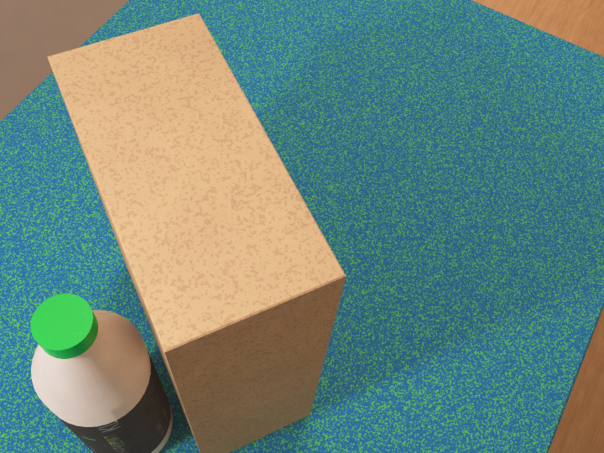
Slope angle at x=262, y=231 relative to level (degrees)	0°
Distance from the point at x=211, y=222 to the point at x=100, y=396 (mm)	126 mm
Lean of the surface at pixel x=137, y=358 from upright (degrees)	25°
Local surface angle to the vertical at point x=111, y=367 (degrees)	25°
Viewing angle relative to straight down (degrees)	30°
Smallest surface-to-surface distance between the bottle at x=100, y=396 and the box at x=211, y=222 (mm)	7 mm
